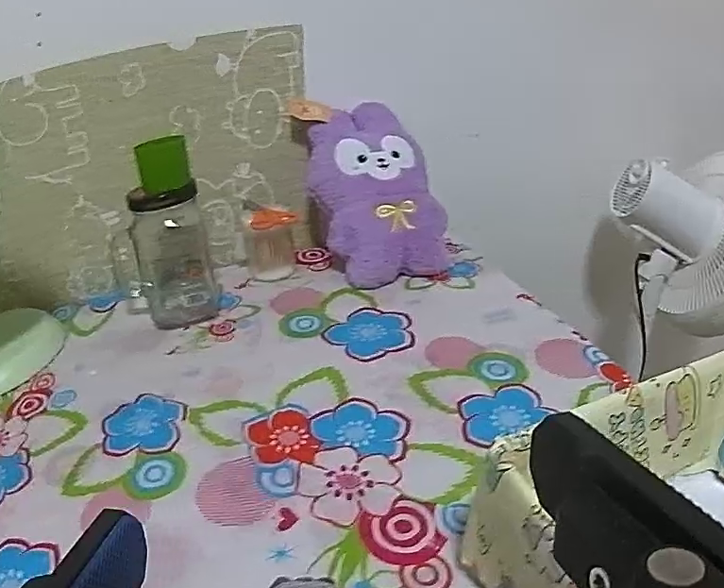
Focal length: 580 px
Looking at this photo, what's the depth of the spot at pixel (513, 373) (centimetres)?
I'd estimate 47.1cm.

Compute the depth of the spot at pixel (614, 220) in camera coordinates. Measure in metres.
Maybe 0.910m.

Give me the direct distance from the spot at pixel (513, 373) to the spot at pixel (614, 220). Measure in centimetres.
Somewhere around 56.4cm.

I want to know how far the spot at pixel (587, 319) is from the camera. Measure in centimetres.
It's roughly 98.2cm from the lens.

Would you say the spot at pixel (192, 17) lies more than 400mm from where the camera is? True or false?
true

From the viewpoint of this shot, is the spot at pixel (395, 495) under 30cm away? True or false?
false

